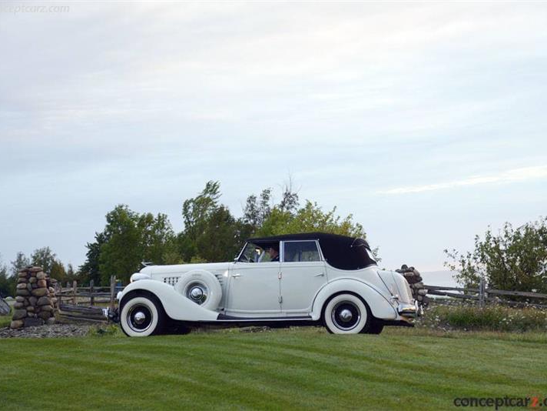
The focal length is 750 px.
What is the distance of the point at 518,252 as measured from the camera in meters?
38.3

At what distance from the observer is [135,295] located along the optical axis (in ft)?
50.4

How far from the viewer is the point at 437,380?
10465 millimetres

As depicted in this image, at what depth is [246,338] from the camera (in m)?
14.2

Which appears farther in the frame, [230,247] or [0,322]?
[230,247]

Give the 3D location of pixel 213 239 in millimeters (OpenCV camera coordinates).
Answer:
(-4635, 2630, 57306)

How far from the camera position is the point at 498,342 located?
14.7 meters

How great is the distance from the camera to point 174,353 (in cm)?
1227

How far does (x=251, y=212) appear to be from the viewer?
63354 millimetres

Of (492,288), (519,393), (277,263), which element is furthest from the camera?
(492,288)

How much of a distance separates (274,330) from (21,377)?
7.97 meters

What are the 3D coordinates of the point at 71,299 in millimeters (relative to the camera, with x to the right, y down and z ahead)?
(-10494, 4899, 38836)

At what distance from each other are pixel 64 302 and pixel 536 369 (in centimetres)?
3054

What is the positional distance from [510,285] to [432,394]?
96.4 ft

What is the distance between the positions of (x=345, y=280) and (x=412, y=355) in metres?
2.84

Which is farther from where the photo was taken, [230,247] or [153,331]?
[230,247]

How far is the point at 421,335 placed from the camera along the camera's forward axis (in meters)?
15.9

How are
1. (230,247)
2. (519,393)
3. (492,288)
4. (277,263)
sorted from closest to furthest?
1. (519,393)
2. (277,263)
3. (492,288)
4. (230,247)

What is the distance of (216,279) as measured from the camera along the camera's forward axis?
1528cm

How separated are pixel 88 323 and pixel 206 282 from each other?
13.9 metres

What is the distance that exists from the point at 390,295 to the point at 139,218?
5324 cm

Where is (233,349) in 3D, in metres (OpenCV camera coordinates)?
(-0.68, 2.44, 12.61)
